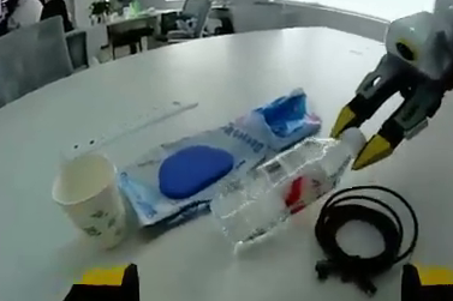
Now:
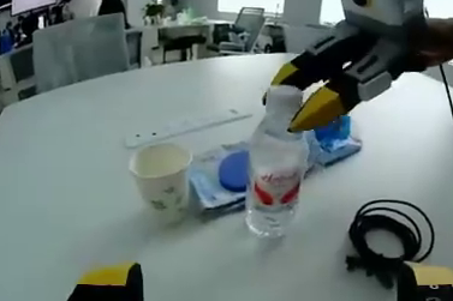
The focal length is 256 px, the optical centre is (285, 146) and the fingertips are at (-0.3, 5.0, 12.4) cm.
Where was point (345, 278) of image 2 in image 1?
[316, 287]
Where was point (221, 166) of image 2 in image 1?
[161, 170]
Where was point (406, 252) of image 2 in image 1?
[387, 247]
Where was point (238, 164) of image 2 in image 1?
[181, 166]
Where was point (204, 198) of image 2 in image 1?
[143, 213]
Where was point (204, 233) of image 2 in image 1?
[147, 253]
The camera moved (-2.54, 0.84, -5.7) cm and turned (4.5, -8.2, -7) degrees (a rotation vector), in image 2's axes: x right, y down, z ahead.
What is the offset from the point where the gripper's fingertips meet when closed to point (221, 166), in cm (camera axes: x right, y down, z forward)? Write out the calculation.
Match in image 1: (161, 170)
Lens distortion: too large to triangulate
Estimated depth ≈ 37.4 cm
Right of the camera ≈ -9.6 cm
Down from the camera ≈ 2.9 cm
Offset = (right, down, depth) − fingertips = (-9.6, 2.9, 37.4) − (-0.3, 5.0, 12.4) = (-9.3, -2.1, 25.0) cm
Between the fingers? no
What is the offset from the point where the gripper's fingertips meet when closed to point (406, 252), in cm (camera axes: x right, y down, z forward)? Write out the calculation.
Match in image 1: (387, 247)
Lens distortion: too large to triangulate
Estimated depth ≈ 27.6 cm
Right of the camera ≈ 15.2 cm
Down from the camera ≈ 13.3 cm
Offset = (right, down, depth) − fingertips = (15.2, 13.3, 27.6) − (-0.3, 5.0, 12.4) = (15.5, 8.3, 15.2) cm
Between the fingers? no
